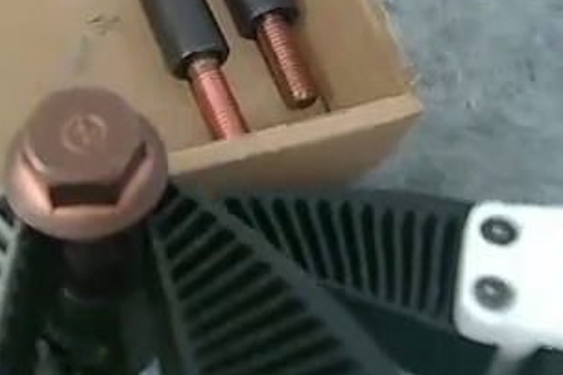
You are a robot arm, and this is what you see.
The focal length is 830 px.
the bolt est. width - 1.9 centimeters
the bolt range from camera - 10.0 centimeters
